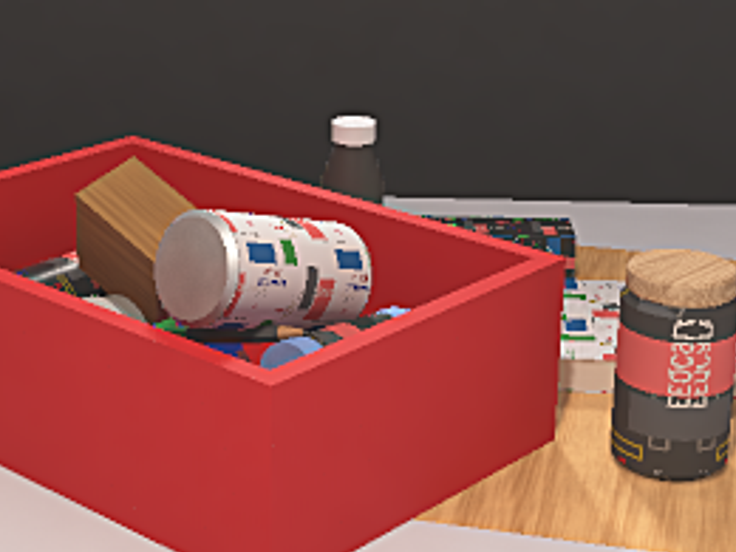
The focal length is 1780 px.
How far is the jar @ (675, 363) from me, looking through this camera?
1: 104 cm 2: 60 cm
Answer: 1: 104 cm
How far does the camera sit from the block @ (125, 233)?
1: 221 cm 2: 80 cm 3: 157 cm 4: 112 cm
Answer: 4: 112 cm
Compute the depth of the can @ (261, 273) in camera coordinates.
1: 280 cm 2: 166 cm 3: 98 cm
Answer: 3: 98 cm
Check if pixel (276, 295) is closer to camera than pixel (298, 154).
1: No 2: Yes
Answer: 2: Yes
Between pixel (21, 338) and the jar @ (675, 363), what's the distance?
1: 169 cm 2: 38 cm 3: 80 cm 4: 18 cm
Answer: 2: 38 cm
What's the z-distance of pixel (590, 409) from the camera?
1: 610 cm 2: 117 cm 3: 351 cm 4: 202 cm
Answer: 2: 117 cm
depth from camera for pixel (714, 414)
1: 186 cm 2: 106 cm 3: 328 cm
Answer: 2: 106 cm
